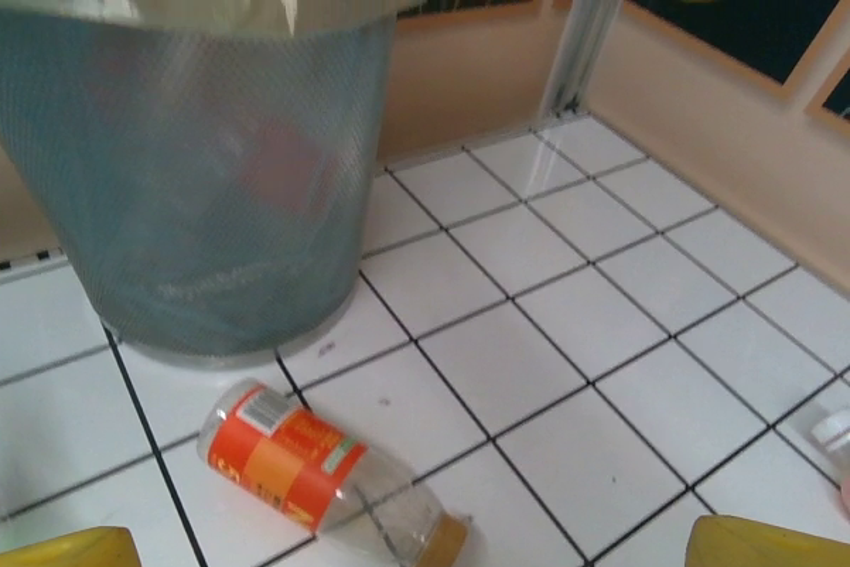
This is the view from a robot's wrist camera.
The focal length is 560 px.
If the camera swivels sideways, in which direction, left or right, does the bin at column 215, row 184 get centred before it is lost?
left

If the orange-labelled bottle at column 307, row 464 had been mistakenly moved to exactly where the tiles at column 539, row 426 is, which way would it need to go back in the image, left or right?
left

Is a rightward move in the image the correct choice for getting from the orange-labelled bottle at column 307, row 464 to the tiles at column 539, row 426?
yes

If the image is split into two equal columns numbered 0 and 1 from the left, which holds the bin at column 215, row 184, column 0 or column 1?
column 0

